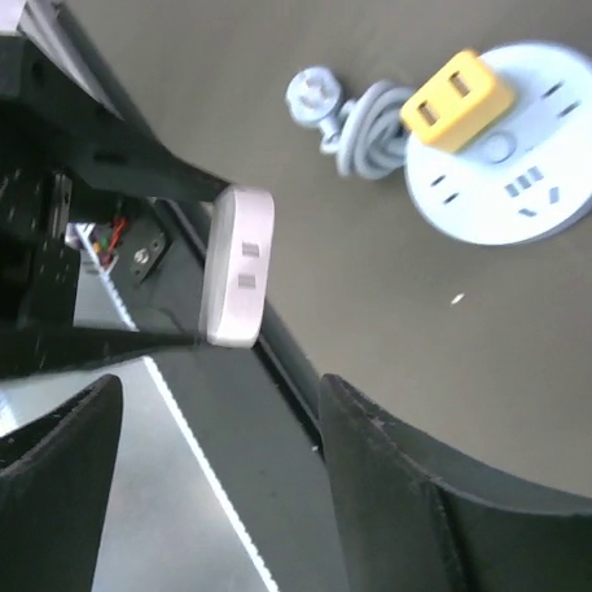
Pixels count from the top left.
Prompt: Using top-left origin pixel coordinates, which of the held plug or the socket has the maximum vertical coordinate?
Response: The held plug.

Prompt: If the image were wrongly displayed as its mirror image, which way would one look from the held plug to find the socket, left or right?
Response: Left.

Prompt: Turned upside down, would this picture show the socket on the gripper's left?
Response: Yes.

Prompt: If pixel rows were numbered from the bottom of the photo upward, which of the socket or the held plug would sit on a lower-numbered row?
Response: The held plug.

